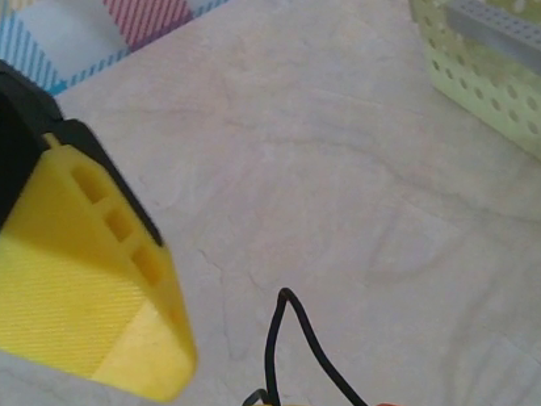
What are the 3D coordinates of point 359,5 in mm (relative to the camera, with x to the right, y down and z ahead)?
(80, -176, 475)

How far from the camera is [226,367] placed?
0.251m

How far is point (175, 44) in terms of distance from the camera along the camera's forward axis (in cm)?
55.4

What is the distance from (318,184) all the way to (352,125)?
0.189ft

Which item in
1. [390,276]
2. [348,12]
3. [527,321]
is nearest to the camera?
[527,321]

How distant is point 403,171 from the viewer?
12.11 inches

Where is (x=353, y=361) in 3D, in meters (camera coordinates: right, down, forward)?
(0.038, 0.073, 0.231)

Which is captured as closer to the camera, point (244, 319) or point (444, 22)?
point (244, 319)

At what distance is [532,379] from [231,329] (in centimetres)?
14.2

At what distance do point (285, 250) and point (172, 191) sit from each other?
115 mm

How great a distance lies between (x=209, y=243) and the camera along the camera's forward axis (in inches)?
12.56

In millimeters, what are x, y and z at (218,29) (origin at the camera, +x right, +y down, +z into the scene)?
(-53, -177, 544)

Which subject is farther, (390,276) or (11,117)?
(390,276)

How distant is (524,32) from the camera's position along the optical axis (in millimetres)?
223

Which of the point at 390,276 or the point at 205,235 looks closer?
the point at 390,276

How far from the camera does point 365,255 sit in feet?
0.893

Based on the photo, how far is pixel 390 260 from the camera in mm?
265

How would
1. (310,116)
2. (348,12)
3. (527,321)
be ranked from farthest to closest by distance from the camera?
(348,12) → (310,116) → (527,321)

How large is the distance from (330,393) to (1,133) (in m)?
0.171

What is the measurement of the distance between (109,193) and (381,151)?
0.229 m

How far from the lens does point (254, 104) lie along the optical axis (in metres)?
0.416

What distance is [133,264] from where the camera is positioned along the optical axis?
4.77 inches

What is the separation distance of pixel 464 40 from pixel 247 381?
0.211m
